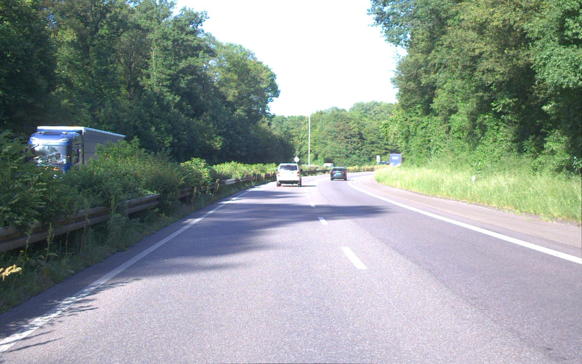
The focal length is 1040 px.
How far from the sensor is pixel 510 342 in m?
9.16

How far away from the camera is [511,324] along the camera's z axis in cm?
1016

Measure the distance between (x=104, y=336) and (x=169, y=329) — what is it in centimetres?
68

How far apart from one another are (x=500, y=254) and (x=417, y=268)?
314 centimetres

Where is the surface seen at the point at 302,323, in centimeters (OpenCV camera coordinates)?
(13, 141, 1018)

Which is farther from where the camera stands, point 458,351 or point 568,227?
point 568,227

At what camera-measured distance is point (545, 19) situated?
3666cm

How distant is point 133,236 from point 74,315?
886 cm

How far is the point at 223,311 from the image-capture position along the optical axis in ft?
35.6

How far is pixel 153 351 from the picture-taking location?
8632 millimetres

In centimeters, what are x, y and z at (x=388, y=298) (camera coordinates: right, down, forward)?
(116, 139, 1208)

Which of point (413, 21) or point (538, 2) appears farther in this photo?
point (413, 21)

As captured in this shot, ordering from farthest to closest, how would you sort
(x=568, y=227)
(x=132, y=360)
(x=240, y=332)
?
(x=568, y=227) > (x=240, y=332) > (x=132, y=360)

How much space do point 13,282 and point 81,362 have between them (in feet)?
13.5

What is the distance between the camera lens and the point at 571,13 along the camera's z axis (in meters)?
31.2

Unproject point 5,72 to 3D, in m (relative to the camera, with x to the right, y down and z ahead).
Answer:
(-19.84, -7.39, 72.71)

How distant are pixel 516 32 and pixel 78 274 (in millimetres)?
32355

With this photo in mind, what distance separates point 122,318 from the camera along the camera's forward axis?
10.4 metres

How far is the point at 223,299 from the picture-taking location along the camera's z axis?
39.2 ft

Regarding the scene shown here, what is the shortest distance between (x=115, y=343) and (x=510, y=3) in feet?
104

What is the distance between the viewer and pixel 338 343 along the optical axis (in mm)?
8947

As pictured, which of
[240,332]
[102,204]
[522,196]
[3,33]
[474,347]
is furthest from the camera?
[3,33]
